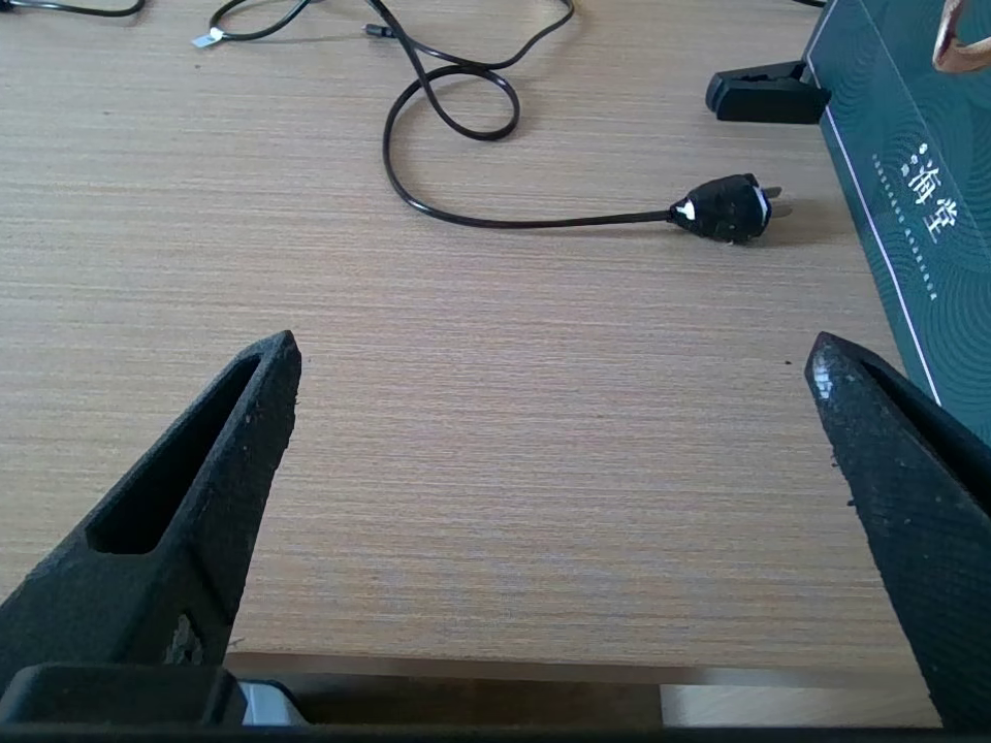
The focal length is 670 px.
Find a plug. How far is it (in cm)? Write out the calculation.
Position in the image: (722, 213)
Edges: (713, 181), (743, 242)
Size in pixels = sqrt((743 - 713)**2 + (242 - 181)**2) = 68 px
Physical size ~ 3.6 cm
Distance from the camera = focal length * physical size / size in pixels = 670 * 3.6 / 68 = 35.5 cm
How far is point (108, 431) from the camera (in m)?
0.28
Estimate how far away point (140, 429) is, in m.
0.28
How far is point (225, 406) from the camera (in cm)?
9.7
